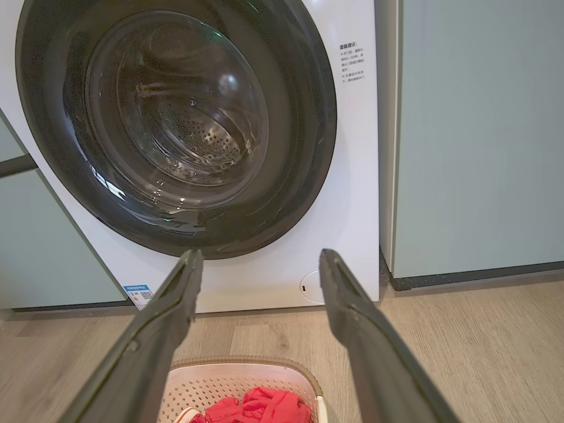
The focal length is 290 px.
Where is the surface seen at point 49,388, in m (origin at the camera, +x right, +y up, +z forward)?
(-0.575, -0.441, 0.649)

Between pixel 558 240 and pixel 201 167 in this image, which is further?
pixel 558 240

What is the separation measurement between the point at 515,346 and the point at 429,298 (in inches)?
6.70

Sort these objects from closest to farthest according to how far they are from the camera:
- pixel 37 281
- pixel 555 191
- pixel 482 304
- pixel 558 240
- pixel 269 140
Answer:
pixel 269 140, pixel 555 191, pixel 558 240, pixel 482 304, pixel 37 281

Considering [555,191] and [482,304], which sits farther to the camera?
[482,304]

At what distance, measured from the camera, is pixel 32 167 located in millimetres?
514

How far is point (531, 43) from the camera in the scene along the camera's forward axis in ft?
1.31

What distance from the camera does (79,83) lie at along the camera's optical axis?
0.42m

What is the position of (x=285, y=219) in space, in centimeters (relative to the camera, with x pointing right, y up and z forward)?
(0.5, -1.3, 50.1)

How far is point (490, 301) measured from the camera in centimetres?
65.3

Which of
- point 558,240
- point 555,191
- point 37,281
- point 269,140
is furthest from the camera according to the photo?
point 37,281

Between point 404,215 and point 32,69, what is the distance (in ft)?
2.14

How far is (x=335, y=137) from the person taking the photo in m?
0.42

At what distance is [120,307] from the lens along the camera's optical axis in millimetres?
848

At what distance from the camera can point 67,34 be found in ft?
1.22

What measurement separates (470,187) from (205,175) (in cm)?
46.5

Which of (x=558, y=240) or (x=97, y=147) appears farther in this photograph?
(x=558, y=240)

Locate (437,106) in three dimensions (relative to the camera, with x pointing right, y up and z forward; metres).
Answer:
(0.231, 0.157, 0.445)

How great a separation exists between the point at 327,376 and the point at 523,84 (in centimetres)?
58.7

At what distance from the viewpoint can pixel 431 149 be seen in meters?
0.48

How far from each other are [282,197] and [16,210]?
59.4cm

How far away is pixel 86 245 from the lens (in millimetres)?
625

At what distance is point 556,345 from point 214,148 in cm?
72.1
